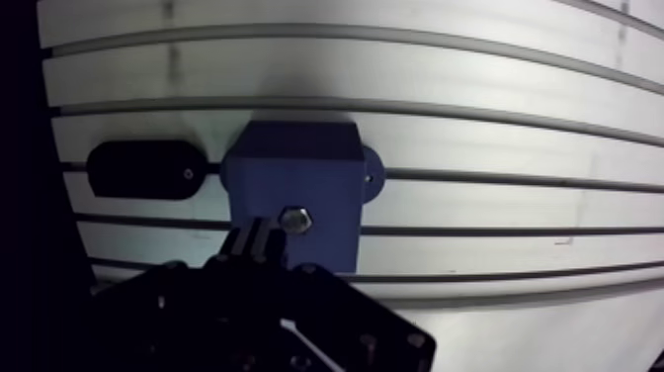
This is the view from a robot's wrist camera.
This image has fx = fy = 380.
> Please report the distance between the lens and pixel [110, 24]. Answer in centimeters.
approx. 22.0 cm
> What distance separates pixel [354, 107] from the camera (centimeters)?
approx. 25.8 cm
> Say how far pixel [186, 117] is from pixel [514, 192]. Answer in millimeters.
approx. 261 mm
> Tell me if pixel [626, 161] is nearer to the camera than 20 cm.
no
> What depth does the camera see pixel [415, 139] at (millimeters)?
approx. 264 mm
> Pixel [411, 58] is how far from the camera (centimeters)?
approx. 23.8 cm
